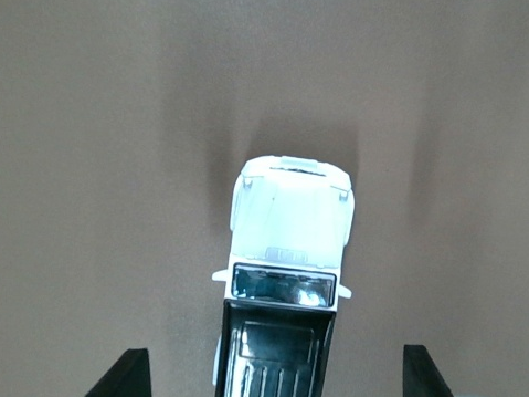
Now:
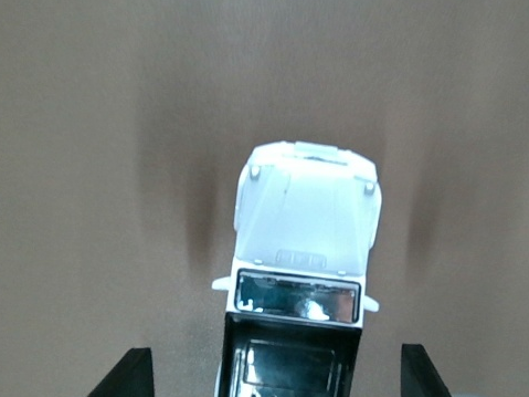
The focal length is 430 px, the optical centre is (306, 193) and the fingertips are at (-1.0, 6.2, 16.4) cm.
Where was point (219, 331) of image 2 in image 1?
[217, 316]
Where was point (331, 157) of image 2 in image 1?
[312, 169]
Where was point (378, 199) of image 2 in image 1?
[351, 204]
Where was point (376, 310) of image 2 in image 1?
[349, 296]
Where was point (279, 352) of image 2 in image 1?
[268, 331]
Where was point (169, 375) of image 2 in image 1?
[173, 355]
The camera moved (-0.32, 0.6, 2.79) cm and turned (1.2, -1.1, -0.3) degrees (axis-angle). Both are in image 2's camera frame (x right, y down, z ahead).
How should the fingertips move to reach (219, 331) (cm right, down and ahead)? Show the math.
Same point in image 1: (217, 316)
Lens distortion: small
With the camera's turn undone = (217, 316) rotated by (-1.2, 1.1, 0.3) degrees = (224, 325)
Shift in y = 325 - 331 = -6 px, too small to triangulate
Depth ≈ 18.6 cm
Right of the camera = (x - centre x) * depth / focal length = (219 - 306) * 18.6 / 430 = -3.8 cm
Down from the camera = (y - centre y) * depth / focal length = (331 - 193) * 18.6 / 430 = 6.0 cm
From the fingertips = (right, down, depth) - fingertips = (-3.8, 6.0, 18.6) - (-1.0, 6.2, 16.4) = (-2.8, -0.2, 2.2) cm
Between the fingers? no
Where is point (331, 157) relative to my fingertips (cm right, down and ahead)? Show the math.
Same point in image 1: (312, 169)
Lens distortion: small
With the camera's turn undone = (312, 169) rotated by (-1.2, 1.1, 0.3) degrees = (320, 178)
Shift in y = 178 - 157 = 21 px
Pixels from centre = 178 - 193 = -15 px
Depth = (focal length * move down - pixels from centre * move ahead) / shift = (430 * 0.6 - (-15) * 2.79) / 21 = (258 - (-41.85)) / 21 = 299.85 / 21 = 14.3 cm
Right of the camera = (x - centre x) * depth / focal length = (331 - 306) * 14.3 / 430 = 0.8 cm
Down from the camera = (y - centre y) * depth / focal length = (157 - 193) * 14.3 / 430 = -1.2 cm
From the fingertips = (right, down, depth) - fingertips = (0.8, -1.2, 14.3) - (-1.0, 6.2, 16.4) = (1.8, -7.4, -2.1) cm
Between the fingers? no
